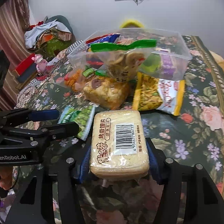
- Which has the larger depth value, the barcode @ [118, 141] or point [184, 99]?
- Point [184, 99]
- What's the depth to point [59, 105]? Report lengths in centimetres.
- 22.9 centimetres
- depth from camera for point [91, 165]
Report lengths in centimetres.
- 8.3 centimetres
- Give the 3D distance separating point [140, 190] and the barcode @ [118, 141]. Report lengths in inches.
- 2.4 inches
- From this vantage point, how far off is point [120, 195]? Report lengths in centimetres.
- 8.6 centimetres
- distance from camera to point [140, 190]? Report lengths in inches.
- 3.4 inches
